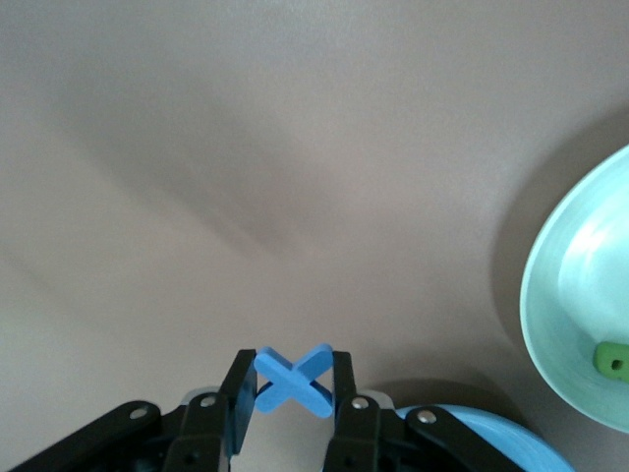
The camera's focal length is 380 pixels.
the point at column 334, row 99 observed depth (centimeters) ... 23
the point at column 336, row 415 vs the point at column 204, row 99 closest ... point at column 336, row 415
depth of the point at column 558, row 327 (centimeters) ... 24
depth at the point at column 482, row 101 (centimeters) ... 22
